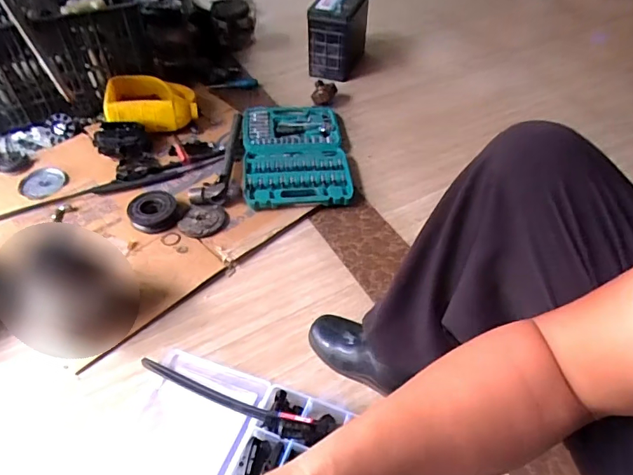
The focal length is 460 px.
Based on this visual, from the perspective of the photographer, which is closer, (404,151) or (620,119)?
(404,151)

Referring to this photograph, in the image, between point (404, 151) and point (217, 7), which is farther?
point (217, 7)

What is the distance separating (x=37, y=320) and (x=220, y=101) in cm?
81.3

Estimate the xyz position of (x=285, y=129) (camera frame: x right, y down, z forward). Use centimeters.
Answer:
(-8.1, -28.6, 122.8)

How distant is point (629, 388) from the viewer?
0.298m

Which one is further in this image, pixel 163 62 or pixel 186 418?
pixel 163 62

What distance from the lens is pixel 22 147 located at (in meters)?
1.188

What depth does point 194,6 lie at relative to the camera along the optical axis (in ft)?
4.908

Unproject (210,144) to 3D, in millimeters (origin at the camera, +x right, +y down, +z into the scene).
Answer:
(-274, -239, 1196)

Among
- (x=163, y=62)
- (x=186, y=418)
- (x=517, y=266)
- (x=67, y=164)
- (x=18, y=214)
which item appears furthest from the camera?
(x=163, y=62)

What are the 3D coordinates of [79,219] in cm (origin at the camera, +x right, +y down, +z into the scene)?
(-52.8, -3.9, 103.7)

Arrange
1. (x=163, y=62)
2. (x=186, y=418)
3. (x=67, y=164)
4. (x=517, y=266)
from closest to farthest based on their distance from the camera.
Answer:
(x=517, y=266) < (x=186, y=418) < (x=67, y=164) < (x=163, y=62)

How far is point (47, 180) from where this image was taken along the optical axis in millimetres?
1108

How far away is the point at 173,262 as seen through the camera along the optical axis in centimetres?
94.6

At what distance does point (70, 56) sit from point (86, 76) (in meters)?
0.066

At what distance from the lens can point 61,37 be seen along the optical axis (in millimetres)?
1135

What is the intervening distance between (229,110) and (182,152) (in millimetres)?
216

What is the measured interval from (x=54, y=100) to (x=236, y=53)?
0.558m

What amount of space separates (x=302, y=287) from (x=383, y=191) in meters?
0.348

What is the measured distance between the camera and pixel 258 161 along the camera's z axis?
3.678 feet

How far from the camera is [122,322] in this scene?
0.854m

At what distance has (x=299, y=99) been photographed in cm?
139.1

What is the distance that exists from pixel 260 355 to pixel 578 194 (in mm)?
594
